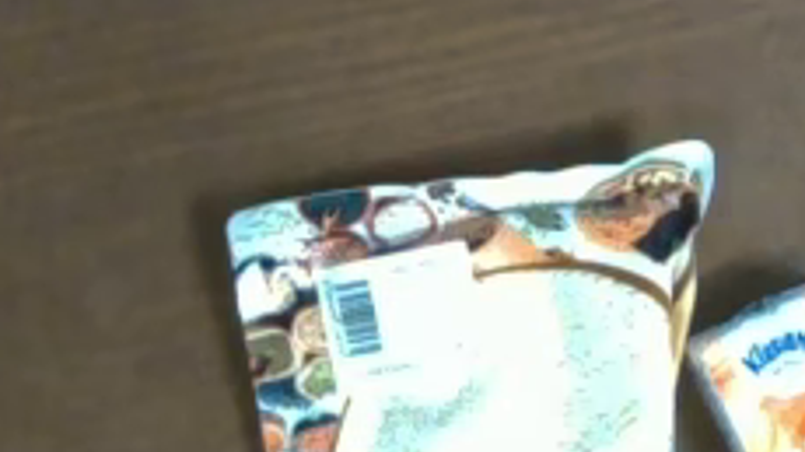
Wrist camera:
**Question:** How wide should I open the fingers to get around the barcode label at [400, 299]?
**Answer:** Approximately 4.5cm

